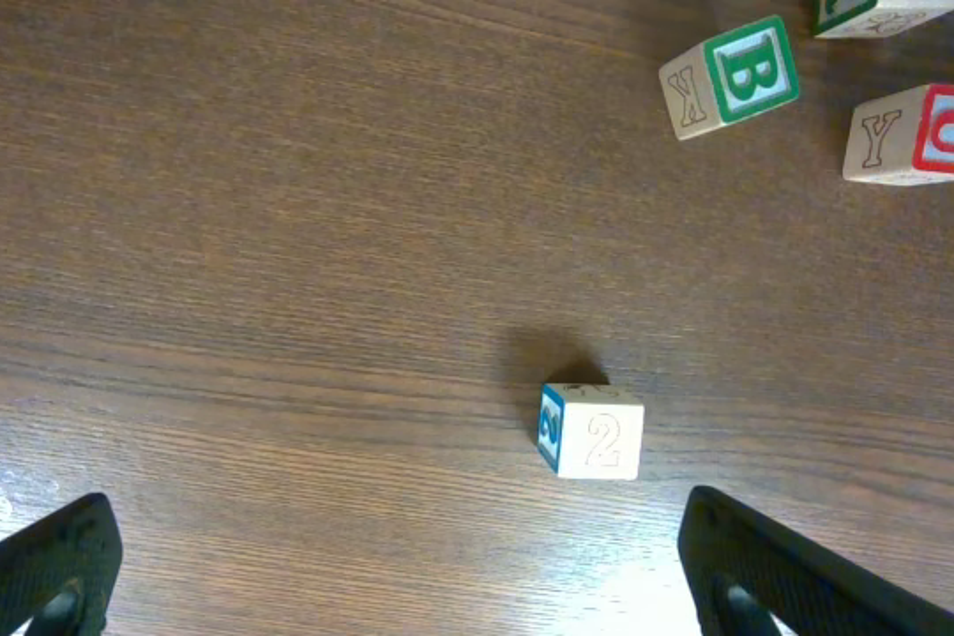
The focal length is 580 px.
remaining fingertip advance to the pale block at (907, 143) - 5.7 inches
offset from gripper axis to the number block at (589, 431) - right 2.7 inches, down 2.3 inches
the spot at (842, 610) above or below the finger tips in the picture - below
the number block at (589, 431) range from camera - 8.3 inches
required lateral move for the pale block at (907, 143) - right
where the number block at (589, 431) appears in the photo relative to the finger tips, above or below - above
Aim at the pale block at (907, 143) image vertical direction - up
